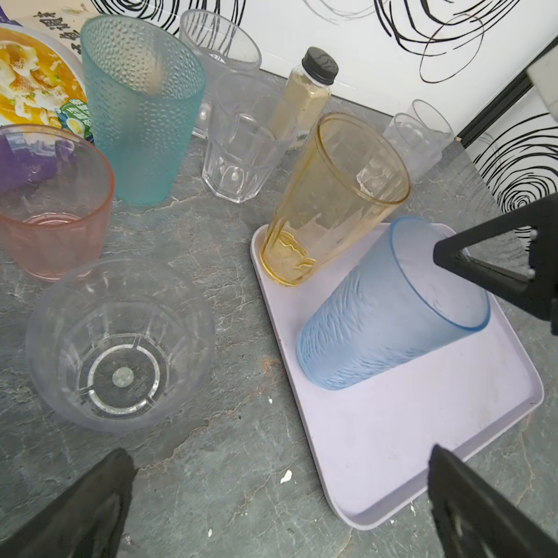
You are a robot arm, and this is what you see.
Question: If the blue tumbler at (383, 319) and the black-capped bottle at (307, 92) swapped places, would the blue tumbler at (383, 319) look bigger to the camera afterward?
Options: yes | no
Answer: no

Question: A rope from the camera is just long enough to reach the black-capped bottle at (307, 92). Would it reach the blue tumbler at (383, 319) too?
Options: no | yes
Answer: yes

